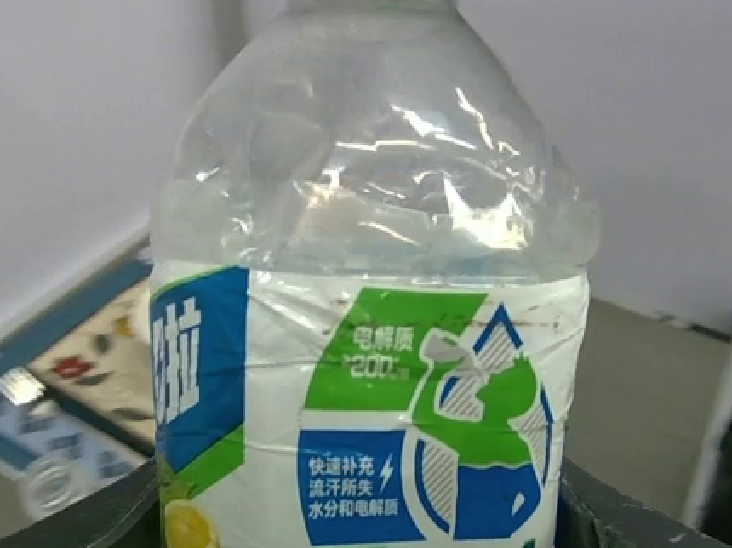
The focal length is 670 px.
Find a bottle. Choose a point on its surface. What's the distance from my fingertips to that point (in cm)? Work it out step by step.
Where the fingertips would meet: pixel (361, 442), depth ≈ 14.9 cm
Bottle: pixel (377, 235), depth ≈ 8.4 cm
Ahead = object depth - fingertip depth = 8.4 - 14.9 = -6.5 cm
Right of the fingertips ≈ 0.1 cm
Down from the fingertips ≈ -3.4 cm
Distance = √(ahead² + right² + down²) = √((-6.5)² + 0.1² + (-3.4)²) = 7.3 cm
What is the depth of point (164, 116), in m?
0.883
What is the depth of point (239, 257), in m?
0.084
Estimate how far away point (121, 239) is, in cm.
88.7
